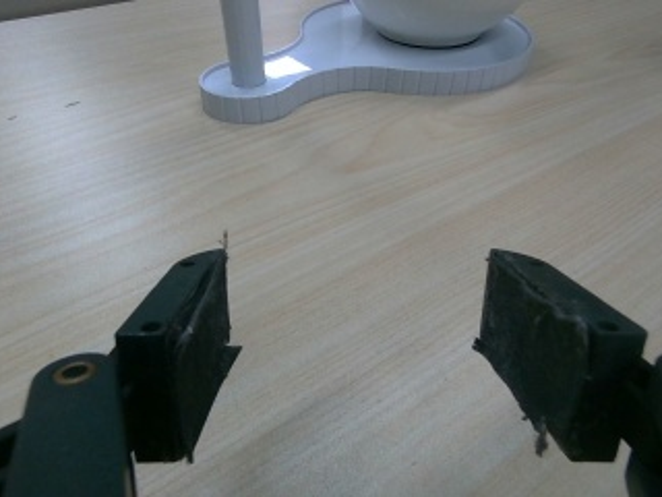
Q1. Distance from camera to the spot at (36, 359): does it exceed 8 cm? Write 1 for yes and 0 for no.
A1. 1

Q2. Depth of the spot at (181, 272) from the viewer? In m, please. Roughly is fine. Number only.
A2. 0.09

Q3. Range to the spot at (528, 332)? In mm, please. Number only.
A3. 84

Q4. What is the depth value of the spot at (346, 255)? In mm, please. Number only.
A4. 175

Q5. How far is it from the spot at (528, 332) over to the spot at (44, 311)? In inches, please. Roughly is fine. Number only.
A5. 6

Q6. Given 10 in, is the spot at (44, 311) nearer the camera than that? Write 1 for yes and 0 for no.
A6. 1

